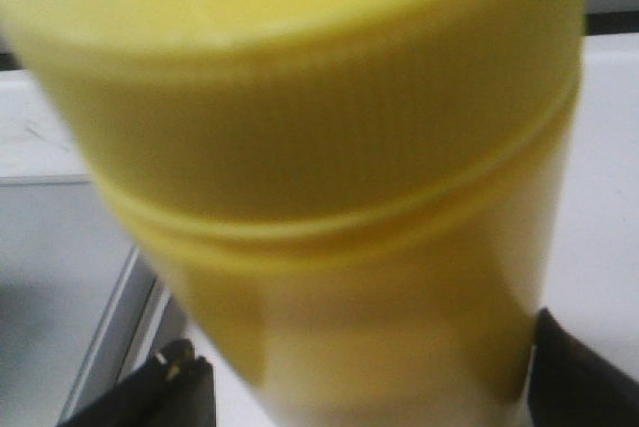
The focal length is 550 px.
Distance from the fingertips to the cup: 69 mm.
